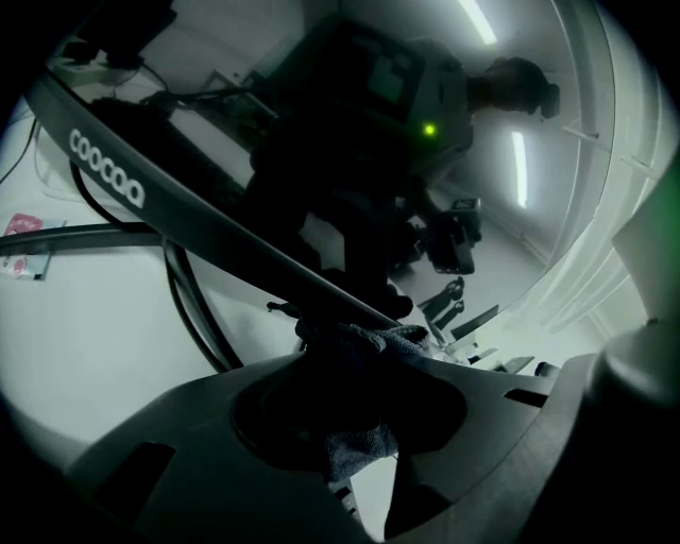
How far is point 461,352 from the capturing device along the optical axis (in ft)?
2.416

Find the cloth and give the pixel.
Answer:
(372, 343)
